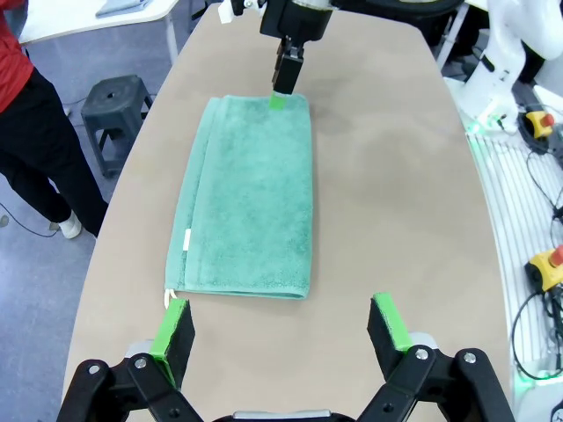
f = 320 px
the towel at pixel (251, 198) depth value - 44 cm
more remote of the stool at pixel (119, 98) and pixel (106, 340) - The stool at pixel (119, 98)
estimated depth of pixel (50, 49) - 213 cm
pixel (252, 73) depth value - 58 cm
